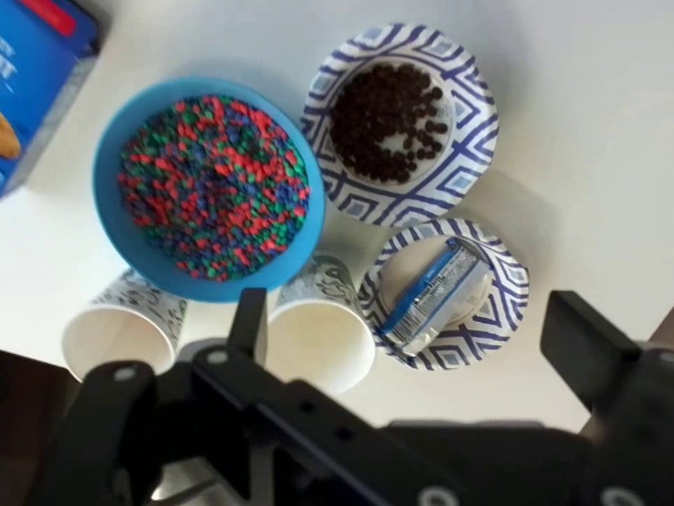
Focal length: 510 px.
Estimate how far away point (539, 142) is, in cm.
42.4
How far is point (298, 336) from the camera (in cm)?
52.0
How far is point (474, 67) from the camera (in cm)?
36.9
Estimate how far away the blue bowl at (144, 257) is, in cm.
39.4
